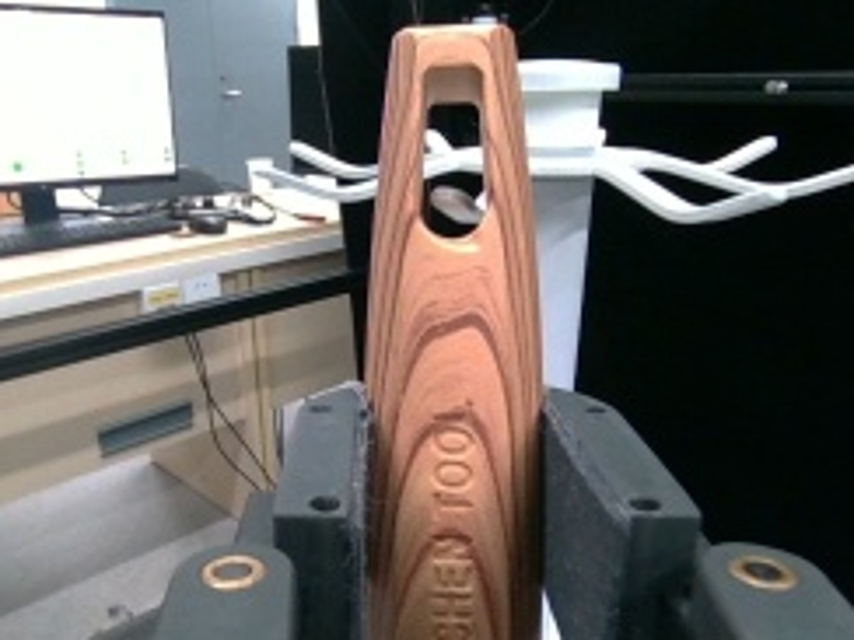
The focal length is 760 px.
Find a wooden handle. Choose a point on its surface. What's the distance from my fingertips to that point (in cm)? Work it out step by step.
Where the fingertips would meet: pixel (436, 459), depth ≈ 11.4 cm
Wooden handle: pixel (456, 309), depth ≈ 9.5 cm
Forward = object depth - fingertip depth = 9.5 - 11.4 = -1.9 cm
Right of the fingertips ≈ 0.1 cm
Down from the fingertips ≈ -2.0 cm
Straight-line distance = √(forward² + right² + down²) = √((-1.9)² + 0.1² + (-2.0)²) = 2.8 cm
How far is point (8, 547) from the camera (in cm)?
181.6
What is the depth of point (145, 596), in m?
1.637
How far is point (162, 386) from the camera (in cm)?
155.4
